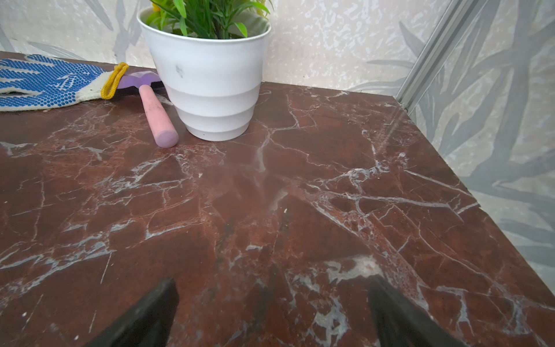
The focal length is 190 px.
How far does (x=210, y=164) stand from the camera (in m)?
0.233

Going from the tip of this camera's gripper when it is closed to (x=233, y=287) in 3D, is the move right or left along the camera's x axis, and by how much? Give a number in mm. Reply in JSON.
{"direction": "left", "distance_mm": 31}

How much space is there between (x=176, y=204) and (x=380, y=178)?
0.796 ft

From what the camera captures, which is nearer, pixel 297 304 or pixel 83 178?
pixel 297 304

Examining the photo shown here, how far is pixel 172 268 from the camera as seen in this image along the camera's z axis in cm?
15.7

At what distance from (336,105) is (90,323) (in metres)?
0.395

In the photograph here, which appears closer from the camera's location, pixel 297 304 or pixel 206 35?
pixel 297 304

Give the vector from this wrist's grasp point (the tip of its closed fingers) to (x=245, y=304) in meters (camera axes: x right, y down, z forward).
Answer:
(-0.021, 0.041, 0.052)

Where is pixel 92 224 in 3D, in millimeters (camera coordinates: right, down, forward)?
(-159, 41, 172)

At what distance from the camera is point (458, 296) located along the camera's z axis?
16.9 centimetres

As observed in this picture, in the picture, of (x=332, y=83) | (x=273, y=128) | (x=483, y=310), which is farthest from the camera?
(x=332, y=83)

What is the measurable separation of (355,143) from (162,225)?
26.9 centimetres

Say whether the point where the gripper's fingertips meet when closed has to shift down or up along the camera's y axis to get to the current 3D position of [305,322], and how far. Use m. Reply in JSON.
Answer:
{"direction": "down", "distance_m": 0.052}

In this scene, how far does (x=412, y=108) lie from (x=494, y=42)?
0.473 feet

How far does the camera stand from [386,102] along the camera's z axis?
1.286 ft

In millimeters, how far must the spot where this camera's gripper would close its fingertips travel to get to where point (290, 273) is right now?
77

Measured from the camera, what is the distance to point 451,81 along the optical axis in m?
0.351

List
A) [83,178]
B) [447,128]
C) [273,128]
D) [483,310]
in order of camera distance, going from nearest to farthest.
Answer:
[483,310]
[83,178]
[273,128]
[447,128]

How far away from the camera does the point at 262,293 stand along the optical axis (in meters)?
0.153

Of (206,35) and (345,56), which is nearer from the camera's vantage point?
(206,35)

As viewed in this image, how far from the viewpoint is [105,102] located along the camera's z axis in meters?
0.287

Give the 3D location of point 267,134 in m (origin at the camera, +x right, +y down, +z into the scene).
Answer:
(-0.006, -0.054, 0.282)

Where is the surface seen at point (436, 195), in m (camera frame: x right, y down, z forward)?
(0.207, 0.024, 0.244)

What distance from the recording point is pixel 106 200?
18.8 cm

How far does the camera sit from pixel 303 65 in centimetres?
40.3

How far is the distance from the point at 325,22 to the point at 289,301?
0.417m

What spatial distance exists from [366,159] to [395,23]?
27.5 centimetres
